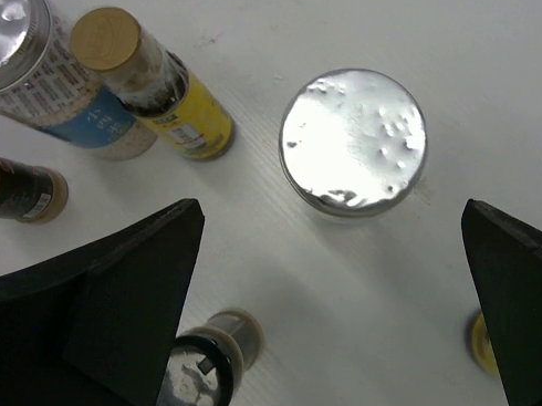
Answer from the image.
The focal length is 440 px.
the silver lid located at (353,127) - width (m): 0.055
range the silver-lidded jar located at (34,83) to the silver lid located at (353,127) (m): 0.141
